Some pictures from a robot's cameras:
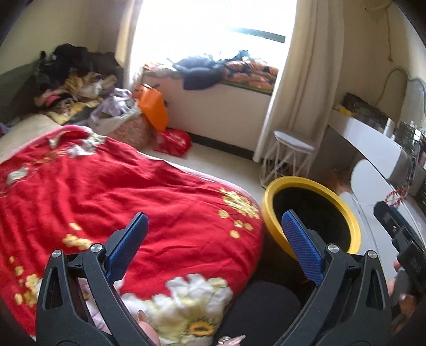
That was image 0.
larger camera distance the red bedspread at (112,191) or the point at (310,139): the point at (310,139)
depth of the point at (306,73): 94.1 cm
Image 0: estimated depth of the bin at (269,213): 28.3 cm
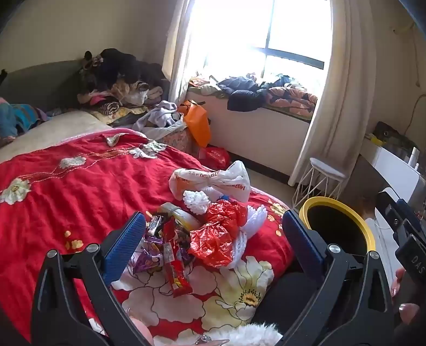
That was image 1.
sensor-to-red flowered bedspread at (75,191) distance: 28.4 cm
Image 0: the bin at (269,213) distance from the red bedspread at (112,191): 30.5 cm
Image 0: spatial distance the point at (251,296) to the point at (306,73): 136.2 cm
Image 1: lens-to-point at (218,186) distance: 33.2 cm
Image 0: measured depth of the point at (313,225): 40.6 cm
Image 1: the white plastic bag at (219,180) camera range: 32.7 cm
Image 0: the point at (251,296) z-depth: 18.0 cm
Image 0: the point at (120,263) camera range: 6.6 cm
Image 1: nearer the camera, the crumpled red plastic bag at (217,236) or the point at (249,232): the crumpled red plastic bag at (217,236)
